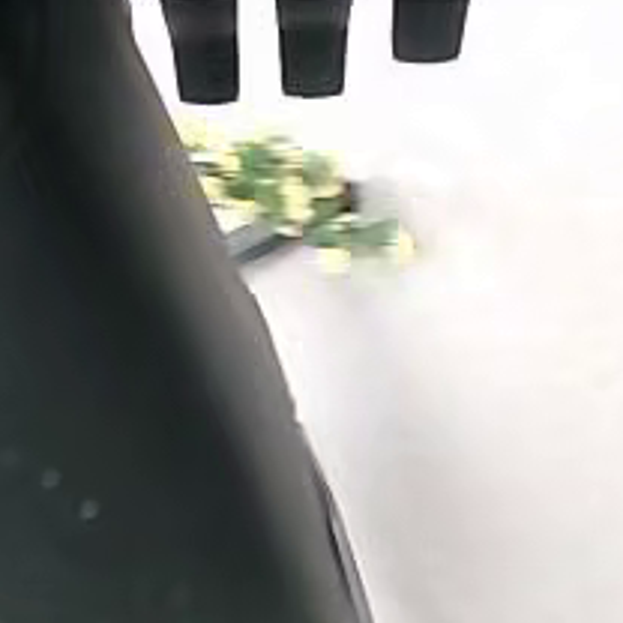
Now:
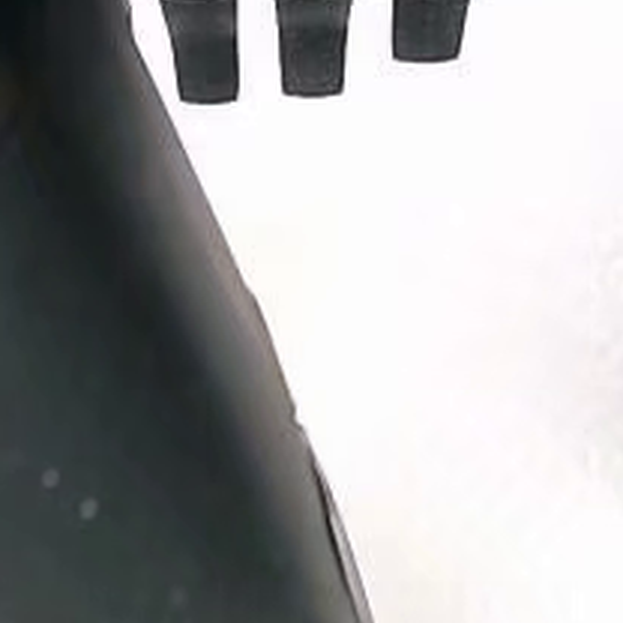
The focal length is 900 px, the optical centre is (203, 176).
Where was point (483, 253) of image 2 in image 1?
out of view
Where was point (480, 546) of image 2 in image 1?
out of view
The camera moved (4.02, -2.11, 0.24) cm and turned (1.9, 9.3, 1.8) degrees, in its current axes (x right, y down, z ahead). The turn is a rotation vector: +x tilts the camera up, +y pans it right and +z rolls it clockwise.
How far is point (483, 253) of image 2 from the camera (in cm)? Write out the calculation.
In image 1: out of view, so can't triangulate
Estimated depth: about 67.5 cm
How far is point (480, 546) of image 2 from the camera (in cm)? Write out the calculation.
In image 1: out of view, so can't triangulate
Estimated depth: about 66.5 cm
